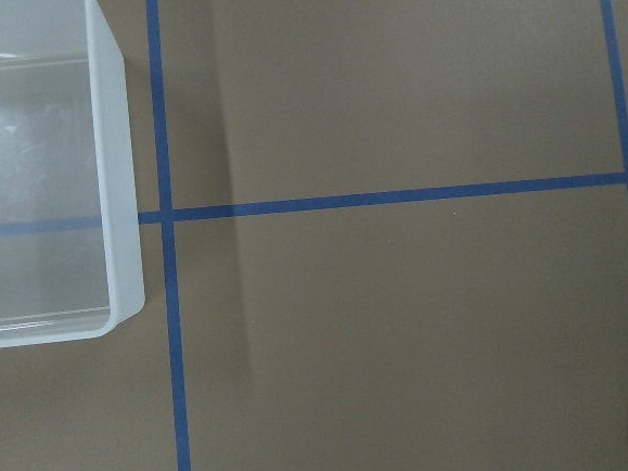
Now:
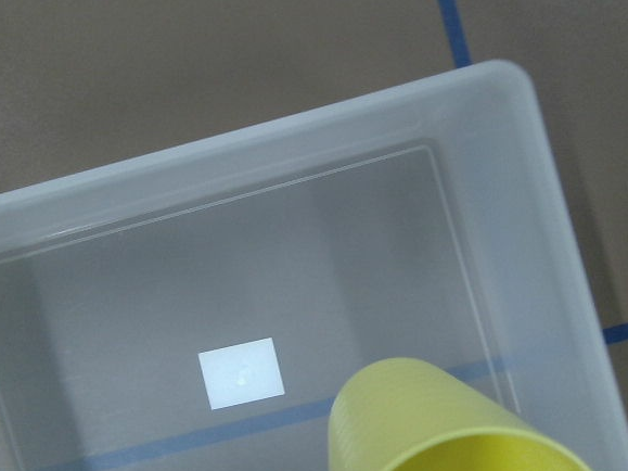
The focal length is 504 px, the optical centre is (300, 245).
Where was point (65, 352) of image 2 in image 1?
out of view
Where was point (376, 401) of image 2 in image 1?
out of view
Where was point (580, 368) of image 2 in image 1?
[106, 170]
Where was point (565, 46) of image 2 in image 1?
[220, 9]
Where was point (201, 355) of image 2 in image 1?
out of view
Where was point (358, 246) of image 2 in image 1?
[49, 119]
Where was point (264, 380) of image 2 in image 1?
out of view
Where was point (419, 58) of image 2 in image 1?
[117, 1]
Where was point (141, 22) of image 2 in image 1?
out of view
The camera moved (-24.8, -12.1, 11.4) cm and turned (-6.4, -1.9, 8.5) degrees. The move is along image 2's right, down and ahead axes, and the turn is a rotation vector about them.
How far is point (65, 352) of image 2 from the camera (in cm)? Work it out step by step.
Match in image 1: out of view, so can't triangulate
Estimated depth ≈ 30.3 cm
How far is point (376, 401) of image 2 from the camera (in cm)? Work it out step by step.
Match in image 1: out of view, so can't triangulate
Estimated depth ≈ 18.0 cm
